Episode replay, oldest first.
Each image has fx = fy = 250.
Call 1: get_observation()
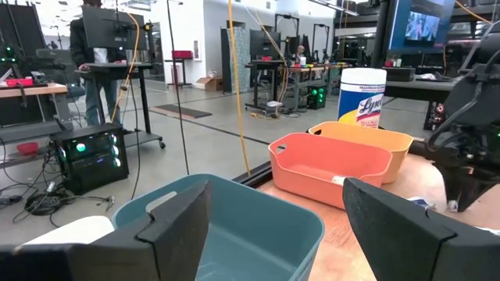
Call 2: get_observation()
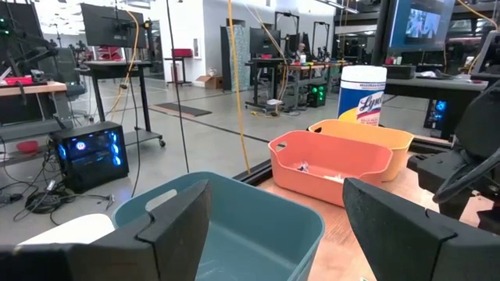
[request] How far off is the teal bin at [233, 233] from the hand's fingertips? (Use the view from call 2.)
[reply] 10.1 inches
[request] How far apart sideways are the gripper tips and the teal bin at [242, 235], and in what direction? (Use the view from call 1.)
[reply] 0.9 inches to the left
